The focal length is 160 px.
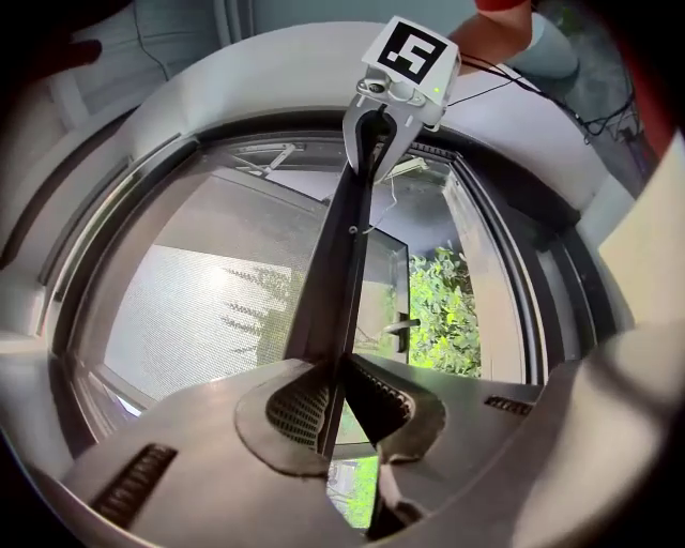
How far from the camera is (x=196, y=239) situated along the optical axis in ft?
1.092

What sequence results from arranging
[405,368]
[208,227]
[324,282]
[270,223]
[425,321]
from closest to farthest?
1. [405,368]
2. [324,282]
3. [208,227]
4. [270,223]
5. [425,321]

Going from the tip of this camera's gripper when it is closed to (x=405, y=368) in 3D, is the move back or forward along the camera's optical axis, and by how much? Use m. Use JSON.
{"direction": "back", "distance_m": 0.031}

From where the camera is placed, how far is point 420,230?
631 mm

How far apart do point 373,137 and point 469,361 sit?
0.496 m

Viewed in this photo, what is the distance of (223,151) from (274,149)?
0.178 m

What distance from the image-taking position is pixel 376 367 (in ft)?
0.282

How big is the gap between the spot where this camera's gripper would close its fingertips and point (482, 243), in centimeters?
30.5

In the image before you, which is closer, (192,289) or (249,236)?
(192,289)

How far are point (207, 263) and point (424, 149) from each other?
593mm

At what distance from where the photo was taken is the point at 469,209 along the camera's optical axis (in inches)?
11.00

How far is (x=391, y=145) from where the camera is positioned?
16.2 centimetres

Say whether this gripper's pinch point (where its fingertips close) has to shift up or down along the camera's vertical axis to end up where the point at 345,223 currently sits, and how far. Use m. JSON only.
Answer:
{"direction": "up", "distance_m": 0.102}

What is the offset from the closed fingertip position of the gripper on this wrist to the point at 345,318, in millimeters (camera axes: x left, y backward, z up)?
(4, -6, 21)

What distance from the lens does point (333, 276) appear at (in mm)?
124

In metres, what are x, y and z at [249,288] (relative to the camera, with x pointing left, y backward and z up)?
(0.213, -0.356, -0.033)

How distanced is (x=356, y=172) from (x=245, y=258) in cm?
33.8

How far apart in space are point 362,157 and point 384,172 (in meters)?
0.037

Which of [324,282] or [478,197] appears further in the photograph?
[478,197]

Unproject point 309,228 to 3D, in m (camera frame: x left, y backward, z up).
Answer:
(0.096, -0.509, 0.151)

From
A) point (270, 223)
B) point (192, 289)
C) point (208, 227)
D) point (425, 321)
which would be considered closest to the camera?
point (192, 289)

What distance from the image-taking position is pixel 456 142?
27.7 centimetres

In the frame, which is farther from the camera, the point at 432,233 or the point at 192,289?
the point at 432,233

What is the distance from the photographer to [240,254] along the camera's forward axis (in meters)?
0.378

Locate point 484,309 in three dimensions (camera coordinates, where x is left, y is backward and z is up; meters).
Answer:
(-0.251, -0.221, -0.061)

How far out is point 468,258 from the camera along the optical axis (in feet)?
0.960

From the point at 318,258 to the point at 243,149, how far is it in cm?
49.8
